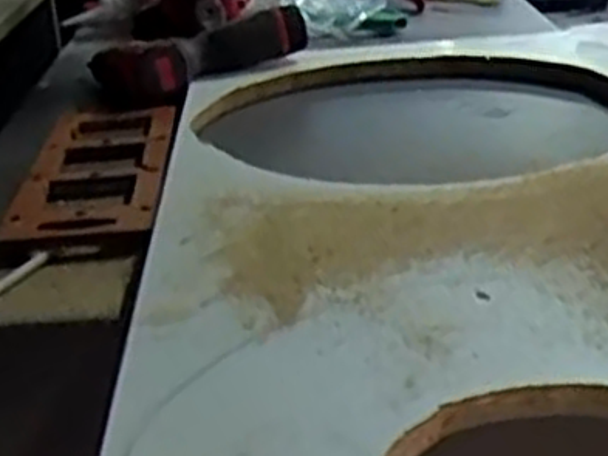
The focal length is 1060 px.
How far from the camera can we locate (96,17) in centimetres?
129.7

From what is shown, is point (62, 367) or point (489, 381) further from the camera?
point (62, 367)

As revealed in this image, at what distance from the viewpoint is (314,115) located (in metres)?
0.940

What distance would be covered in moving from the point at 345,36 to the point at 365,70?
0.136 m

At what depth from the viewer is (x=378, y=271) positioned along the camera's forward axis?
0.605 metres

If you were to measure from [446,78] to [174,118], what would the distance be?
10.31 inches

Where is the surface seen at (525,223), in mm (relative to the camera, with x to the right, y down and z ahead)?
(130, -2, 646)

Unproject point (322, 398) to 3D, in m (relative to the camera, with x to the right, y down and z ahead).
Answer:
(0.008, 0.079, 0.490)

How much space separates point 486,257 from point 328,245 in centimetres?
9.0

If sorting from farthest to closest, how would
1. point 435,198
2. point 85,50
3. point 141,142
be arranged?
point 85,50
point 141,142
point 435,198

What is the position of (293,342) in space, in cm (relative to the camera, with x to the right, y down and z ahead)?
(-0.6, 5.8, 53.7)

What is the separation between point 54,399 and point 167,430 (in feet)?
0.609

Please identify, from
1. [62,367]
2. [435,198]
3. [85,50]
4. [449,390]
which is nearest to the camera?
[449,390]

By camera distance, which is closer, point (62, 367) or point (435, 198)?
point (62, 367)

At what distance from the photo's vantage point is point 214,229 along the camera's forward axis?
66.5 cm

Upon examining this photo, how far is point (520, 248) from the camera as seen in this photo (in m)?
0.615

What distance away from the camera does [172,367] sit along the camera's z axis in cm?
51.8

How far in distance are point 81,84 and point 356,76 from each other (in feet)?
0.933

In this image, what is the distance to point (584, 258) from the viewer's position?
1.961 ft

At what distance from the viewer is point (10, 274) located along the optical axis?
657 mm

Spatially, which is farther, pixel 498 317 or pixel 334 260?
pixel 334 260

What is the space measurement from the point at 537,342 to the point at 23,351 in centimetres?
29.0

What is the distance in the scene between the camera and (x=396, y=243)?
0.635 metres
